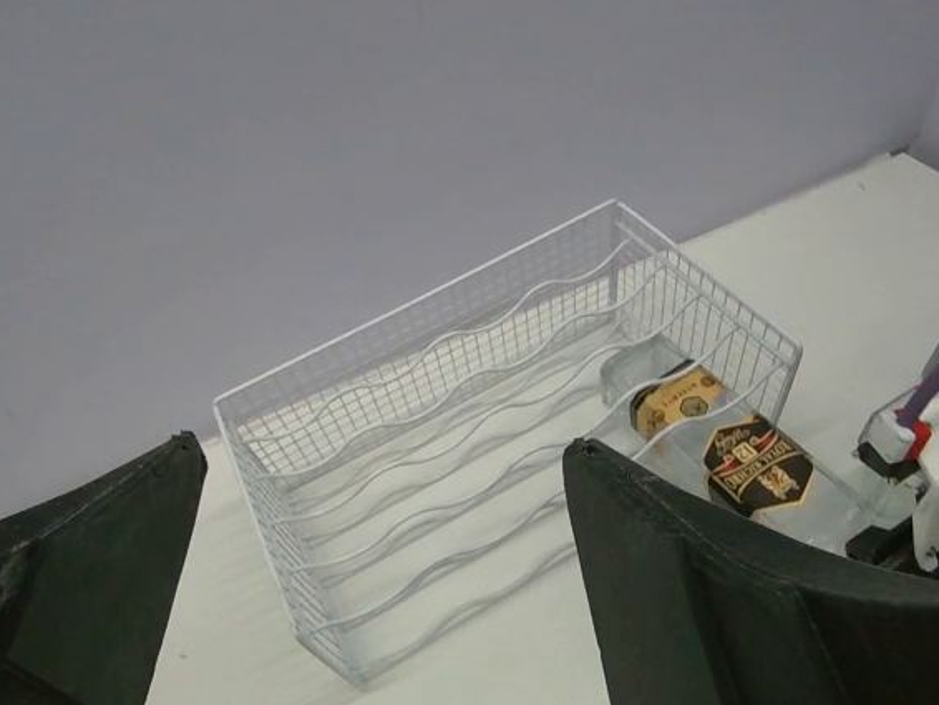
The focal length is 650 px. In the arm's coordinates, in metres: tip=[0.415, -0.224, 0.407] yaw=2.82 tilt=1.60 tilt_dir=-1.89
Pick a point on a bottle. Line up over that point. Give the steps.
Bottle: pixel (734, 458)
Where the gripper would land: below the picture
Gap right in the picture ≈ 0.175 m
Gap up in the picture ≈ 0.164 m
Picture right, in the arm's axes = (cos(yaw), sin(yaw)) = (cos(2.82), sin(2.82)) = (-0.949, 0.316)
Picture up, in the arm's axes = (-sin(yaw), cos(yaw)) = (-0.316, -0.949)
Move = gap right × picture right + gap up × picture up = 0.175 × (-0.949, 0.316) + 0.164 × (-0.316, -0.949) = (-0.218, -0.100) m
Target = tip + move = (0.415, -0.224) + (-0.218, -0.100) = (0.197, -0.324) m
Length of the move = √((-0.218)² + (-0.100)²) = 0.240 m
Lined up before moving (within 0.02 m)? 0.240 ≥ 0.02, so no
